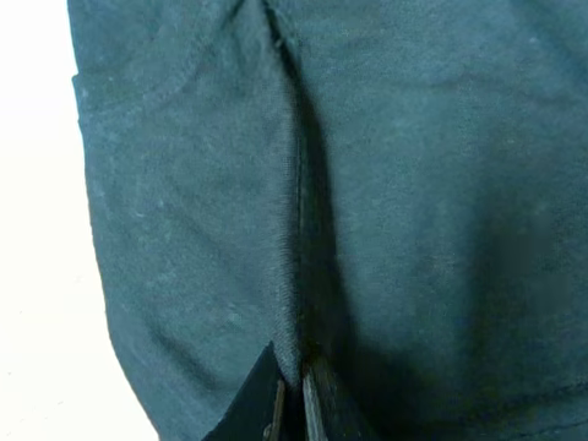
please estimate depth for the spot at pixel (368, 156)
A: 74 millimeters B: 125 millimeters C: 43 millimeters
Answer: B
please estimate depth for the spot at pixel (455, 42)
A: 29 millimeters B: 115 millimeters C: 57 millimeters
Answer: B
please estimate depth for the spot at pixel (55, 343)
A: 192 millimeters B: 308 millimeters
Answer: A
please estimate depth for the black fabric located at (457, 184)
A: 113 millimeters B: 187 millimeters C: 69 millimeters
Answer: A
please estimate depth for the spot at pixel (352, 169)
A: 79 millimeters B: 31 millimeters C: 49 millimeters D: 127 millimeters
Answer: D
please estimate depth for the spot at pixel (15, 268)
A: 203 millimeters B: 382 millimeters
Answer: A
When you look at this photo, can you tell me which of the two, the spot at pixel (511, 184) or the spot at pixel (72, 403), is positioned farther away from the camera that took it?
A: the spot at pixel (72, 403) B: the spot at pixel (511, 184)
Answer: A
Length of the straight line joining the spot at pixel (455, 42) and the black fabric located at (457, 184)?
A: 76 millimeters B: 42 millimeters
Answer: B
